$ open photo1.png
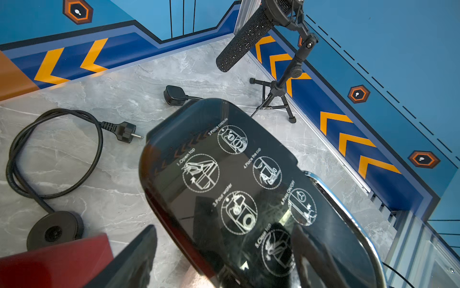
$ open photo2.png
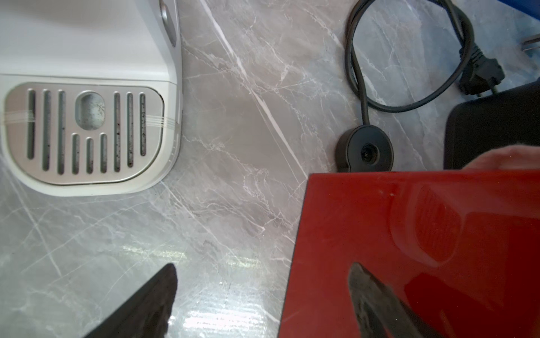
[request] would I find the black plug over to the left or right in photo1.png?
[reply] left
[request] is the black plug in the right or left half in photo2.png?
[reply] right
